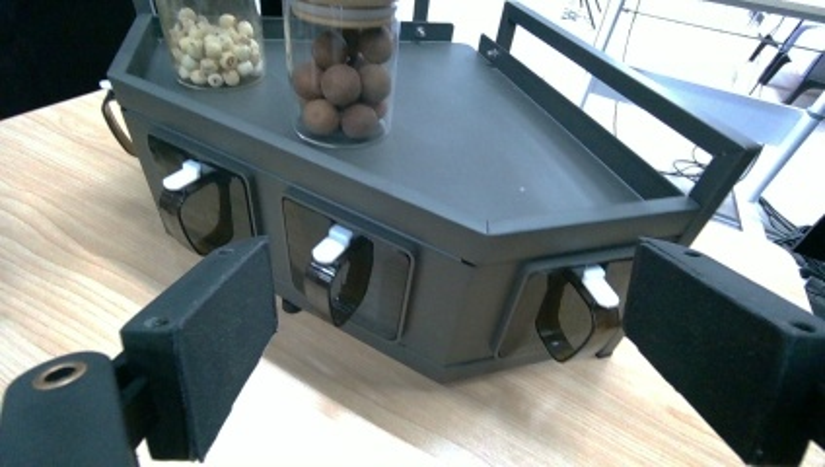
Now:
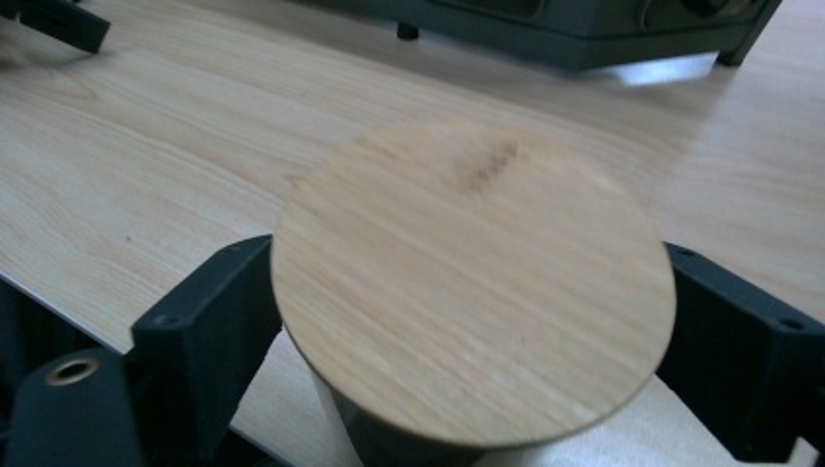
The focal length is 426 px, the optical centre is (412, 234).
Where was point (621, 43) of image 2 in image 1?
[483, 362]
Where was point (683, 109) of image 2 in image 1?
[542, 431]
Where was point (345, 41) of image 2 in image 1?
hidden
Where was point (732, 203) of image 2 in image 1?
out of view
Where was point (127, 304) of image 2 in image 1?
out of view
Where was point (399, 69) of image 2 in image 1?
[270, 364]
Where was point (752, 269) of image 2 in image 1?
out of view
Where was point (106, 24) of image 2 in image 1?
out of view
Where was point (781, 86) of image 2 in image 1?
[643, 388]
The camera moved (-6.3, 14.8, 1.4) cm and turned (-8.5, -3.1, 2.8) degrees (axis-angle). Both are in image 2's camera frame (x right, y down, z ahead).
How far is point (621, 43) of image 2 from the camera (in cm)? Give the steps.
Same point in image 1: (483, 362)
Lens distortion: small
With the camera's turn undone = (483, 362) rotated by (8.5, 3.1, -2.8) degrees = (509, 293)
Disparity in y = 293 - 43 = 250 px
Pixels from centre = 293 - 234 = 59 px
Depth = (focal length * move down - pixels from centre * move ahead) / disparity = (426 * 14.8 - 59 * 1.4) / 250 = (6304.8 - 82.6) / 250 = 6222.2 / 250 = 24.9 cm
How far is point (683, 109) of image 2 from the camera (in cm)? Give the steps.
Same point in image 1: (542, 431)
Lens distortion: small
With the camera's turn undone = (542, 431) rotated by (8.5, 3.1, -2.8) degrees = (568, 355)
Disparity in y = 355 - 109 = 246 px
Pixels from centre = 355 - 234 = 121 px
Depth = (focal length * move down - pixels from centre * move ahead) / disparity = (426 * 14.8 - 121 * 1.4) / 246 = (6304.8 - 169.4) / 246 = 6135.4 / 246 = 24.9 cm
